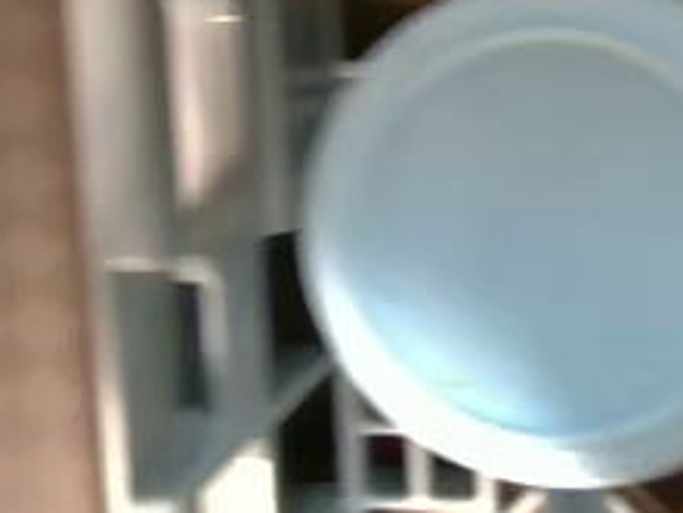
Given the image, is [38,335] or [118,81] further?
[38,335]

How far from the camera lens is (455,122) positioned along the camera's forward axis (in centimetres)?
10.9

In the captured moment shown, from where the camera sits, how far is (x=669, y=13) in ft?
0.34

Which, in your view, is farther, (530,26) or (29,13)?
(29,13)

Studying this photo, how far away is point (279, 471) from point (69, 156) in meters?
0.09

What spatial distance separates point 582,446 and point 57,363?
15.7 centimetres

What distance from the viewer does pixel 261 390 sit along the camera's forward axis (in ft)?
0.53

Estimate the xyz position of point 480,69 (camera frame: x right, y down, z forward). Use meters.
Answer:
(0.015, -0.020, 0.107)

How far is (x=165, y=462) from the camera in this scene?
0.442ft

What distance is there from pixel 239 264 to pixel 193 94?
2.7 cm

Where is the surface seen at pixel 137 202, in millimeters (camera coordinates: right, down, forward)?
(-25, -7, 123)

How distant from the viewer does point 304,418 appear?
0.20 metres

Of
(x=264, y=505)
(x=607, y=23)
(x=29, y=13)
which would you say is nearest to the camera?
(x=607, y=23)

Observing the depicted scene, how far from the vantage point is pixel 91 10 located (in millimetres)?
119

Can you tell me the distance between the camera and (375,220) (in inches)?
4.45

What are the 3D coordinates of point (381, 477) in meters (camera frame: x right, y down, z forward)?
(0.008, 0.046, 0.211)

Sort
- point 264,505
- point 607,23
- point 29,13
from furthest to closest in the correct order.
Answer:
1. point 29,13
2. point 264,505
3. point 607,23

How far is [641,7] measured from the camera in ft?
0.34

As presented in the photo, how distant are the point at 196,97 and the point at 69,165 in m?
0.09

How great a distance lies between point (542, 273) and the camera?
0.11 meters
